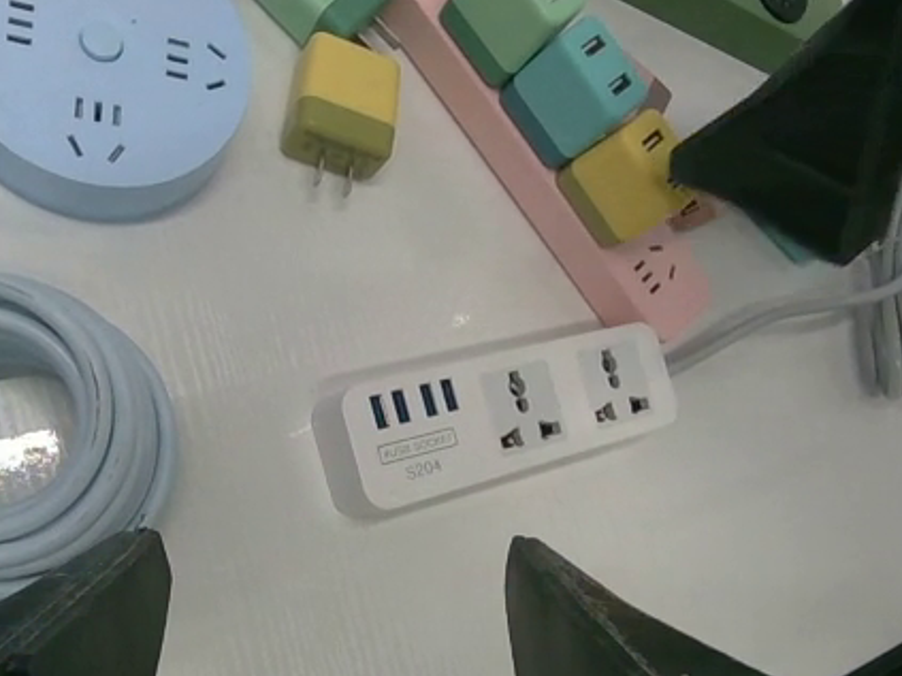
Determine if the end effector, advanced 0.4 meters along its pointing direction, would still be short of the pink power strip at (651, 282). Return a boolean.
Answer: false
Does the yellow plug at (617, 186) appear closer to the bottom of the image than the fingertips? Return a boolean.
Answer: false
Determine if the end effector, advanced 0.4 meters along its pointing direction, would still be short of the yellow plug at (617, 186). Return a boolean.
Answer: false
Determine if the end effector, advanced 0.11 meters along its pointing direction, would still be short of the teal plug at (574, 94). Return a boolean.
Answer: true
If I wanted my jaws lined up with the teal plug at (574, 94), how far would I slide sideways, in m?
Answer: 0.086 meters to the right
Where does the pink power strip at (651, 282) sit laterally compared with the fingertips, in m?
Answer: 0.134 meters to the right
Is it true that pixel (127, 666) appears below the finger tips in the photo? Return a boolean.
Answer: true
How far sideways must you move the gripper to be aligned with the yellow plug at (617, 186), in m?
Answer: 0.106 meters to the right
